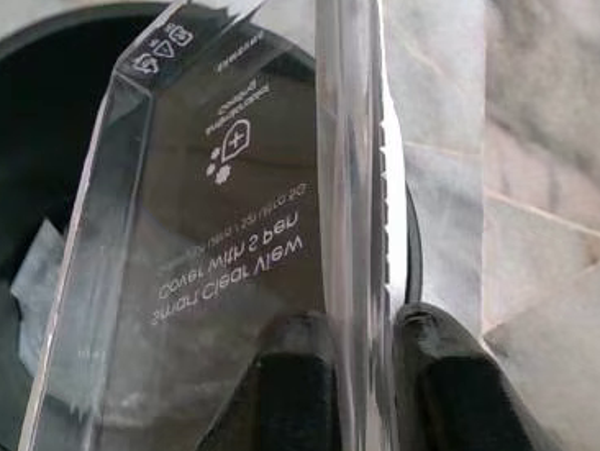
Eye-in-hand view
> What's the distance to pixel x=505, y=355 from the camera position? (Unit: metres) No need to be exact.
~0.72 metres
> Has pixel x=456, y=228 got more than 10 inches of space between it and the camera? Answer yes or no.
Yes
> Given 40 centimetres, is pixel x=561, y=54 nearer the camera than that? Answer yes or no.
No
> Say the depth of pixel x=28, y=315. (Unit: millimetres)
~525 millimetres
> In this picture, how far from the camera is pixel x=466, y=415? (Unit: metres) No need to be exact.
~0.07 metres
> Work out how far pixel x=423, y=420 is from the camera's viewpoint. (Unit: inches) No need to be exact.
~3 inches
